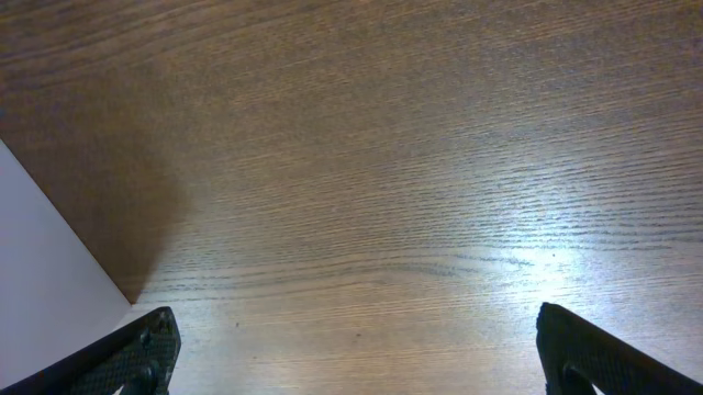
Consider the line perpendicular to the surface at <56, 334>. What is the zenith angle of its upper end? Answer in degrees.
88°

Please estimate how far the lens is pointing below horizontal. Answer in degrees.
62°

